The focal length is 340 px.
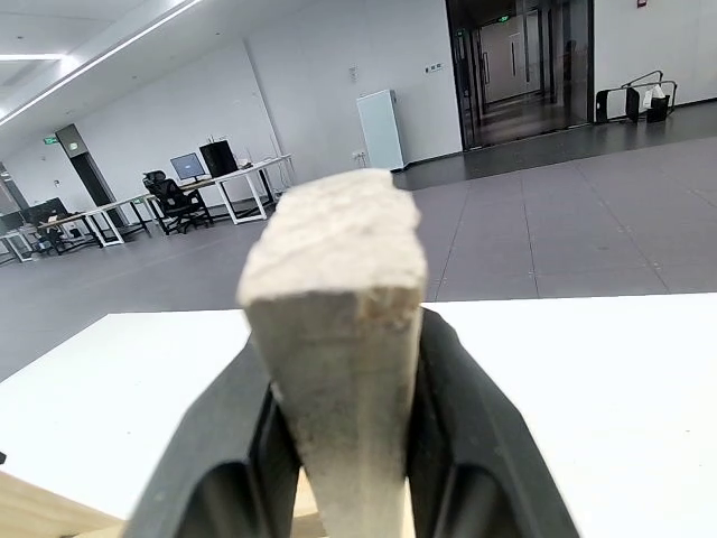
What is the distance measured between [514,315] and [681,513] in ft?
0.671

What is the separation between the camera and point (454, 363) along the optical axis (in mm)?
65

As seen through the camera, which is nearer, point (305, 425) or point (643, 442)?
point (305, 425)

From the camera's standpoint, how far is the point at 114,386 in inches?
18.34

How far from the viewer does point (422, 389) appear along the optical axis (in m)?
0.063

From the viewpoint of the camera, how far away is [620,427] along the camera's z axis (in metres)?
0.235

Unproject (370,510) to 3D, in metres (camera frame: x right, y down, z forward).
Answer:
(0.003, 0.052, 0.080)

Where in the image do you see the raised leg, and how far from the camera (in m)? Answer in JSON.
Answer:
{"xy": [335, 337], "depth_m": 0.055}

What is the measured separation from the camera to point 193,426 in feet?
0.183

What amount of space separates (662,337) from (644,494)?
0.150m

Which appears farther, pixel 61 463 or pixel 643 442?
pixel 61 463

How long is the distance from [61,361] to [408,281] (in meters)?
0.747

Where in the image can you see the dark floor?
(537, 174)

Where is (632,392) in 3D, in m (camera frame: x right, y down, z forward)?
(0.206, 0.078, 0.254)

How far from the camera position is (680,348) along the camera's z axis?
274 millimetres

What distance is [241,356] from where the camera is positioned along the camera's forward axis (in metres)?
0.067

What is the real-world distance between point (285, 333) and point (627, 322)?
367mm

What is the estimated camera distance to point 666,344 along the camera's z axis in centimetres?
28.1

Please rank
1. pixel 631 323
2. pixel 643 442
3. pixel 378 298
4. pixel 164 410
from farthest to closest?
pixel 164 410 > pixel 631 323 > pixel 643 442 > pixel 378 298
